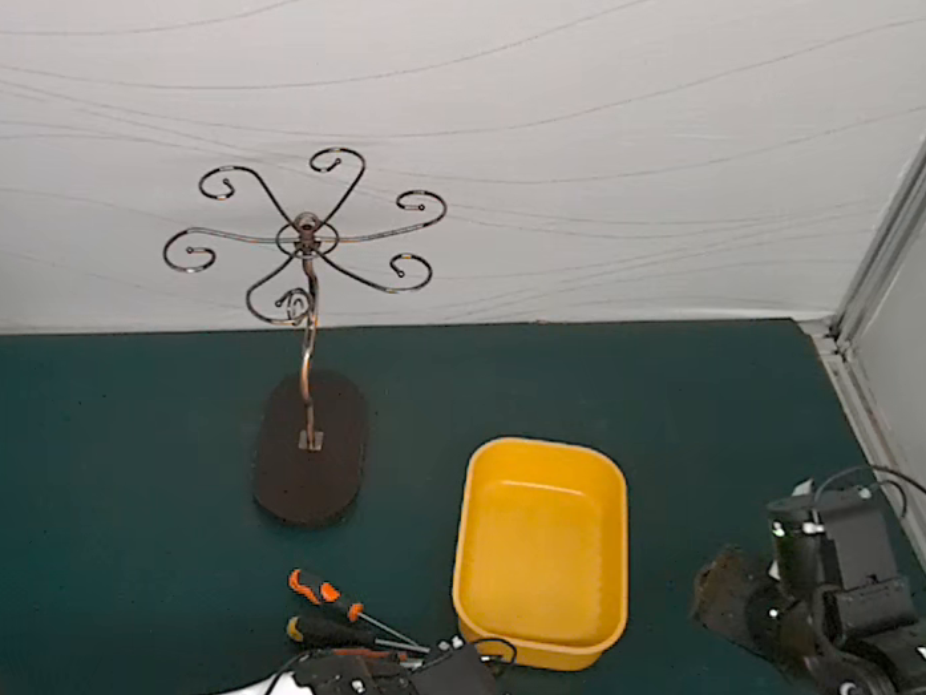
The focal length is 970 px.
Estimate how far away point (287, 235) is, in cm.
87.3
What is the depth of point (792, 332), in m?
1.255
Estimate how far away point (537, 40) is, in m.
0.979
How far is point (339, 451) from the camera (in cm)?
109.3
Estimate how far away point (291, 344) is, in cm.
96.6
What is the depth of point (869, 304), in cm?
121.3
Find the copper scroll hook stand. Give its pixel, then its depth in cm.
(286, 293), 79.6 cm
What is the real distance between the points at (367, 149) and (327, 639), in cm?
47.7
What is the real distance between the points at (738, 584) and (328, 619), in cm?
40.4
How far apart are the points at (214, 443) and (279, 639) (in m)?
0.261
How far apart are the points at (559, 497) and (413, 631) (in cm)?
22.9
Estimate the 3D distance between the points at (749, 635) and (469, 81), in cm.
60.8
